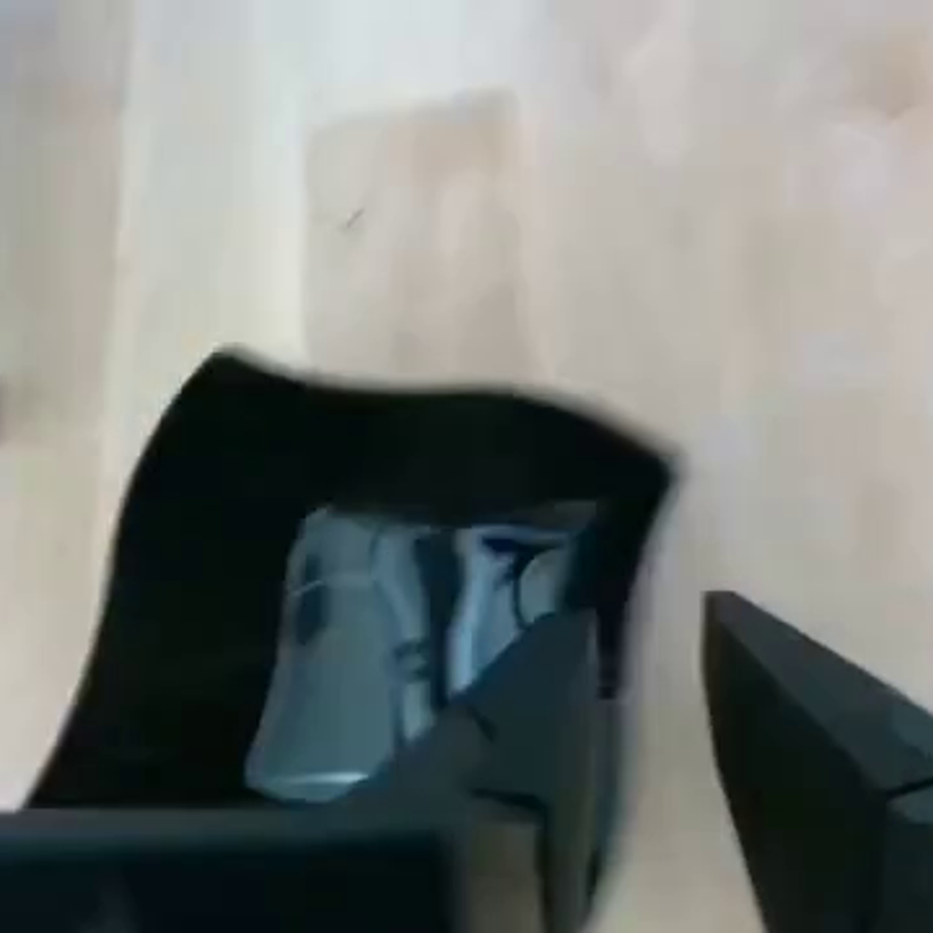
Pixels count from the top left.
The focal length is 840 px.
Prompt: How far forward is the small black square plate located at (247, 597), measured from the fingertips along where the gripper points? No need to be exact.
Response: Approximately 5 centimetres.

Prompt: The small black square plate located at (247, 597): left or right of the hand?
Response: That's left.

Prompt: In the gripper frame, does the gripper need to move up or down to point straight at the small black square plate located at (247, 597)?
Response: You'd move down.

